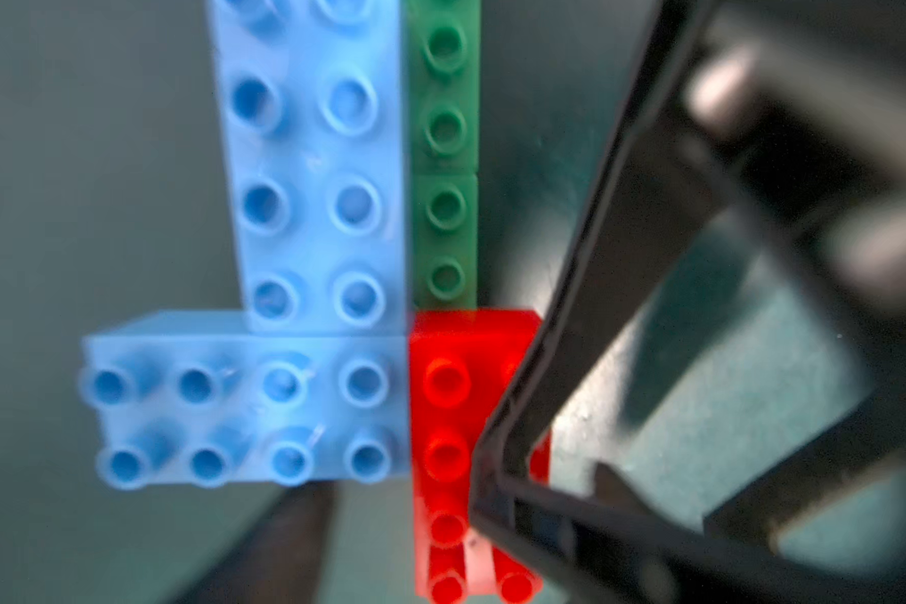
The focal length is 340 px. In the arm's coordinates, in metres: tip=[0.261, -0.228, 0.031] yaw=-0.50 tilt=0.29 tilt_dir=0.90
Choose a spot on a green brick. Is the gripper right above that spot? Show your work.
Green brick: at (445, 196)
Where the gripper would land: (464, 484)
Offset right in the picture ~ -0.004 m
Offset up in the picture ~ 0.073 m
Picture right, in the arm's axes = (cos(yaw), sin(yaw)) = (cos(-0.50), sin(-0.50)) = (0.878, -0.479)
Picture up, in the arm's axes = (-sin(yaw), cos(yaw)) = (0.479, 0.878)
Move = offset right * picture right + offset up * picture up = -0.004 * (0.878, -0.479) + 0.073 * (0.479, 0.878) = (0.031, 0.066) m
Goal = tip + move = (0.261, -0.228) + (0.031, 0.066) = (0.292, -0.162) m
Length of the move = sqrt(0.031**2 + 0.066**2) = 0.073 m
Lined up (within 0.02 m)? 0.073 >= 0.02, so no
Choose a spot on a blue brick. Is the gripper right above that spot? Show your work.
Blue brick: at (219, 404)
Where the gripper would land: (464, 484)
Offset right in the picture ~ -0.054 m
Offset up in the picture ~ 0.031 m
Picture right, in the arm's axes = (cos(yaw), sin(yaw)) = (cos(-0.50), sin(-0.50)) = (0.878, -0.479)
Picture up, in the arm's axes = (-sin(yaw), cos(yaw)) = (0.479, 0.878)
Move = offset right * picture right + offset up * picture up = -0.054 * (0.878, -0.479) + 0.031 * (0.479, 0.878) = (-0.033, 0.053) m
Goal = tip + move = (0.261, -0.228) + (-0.033, 0.053) = (0.228, -0.175) m
Length of the move = sqrt((-0.033)**2 + 0.053**2) = 0.062 m
Lined up (within 0.02 m)? 0.062 >= 0.02, so no
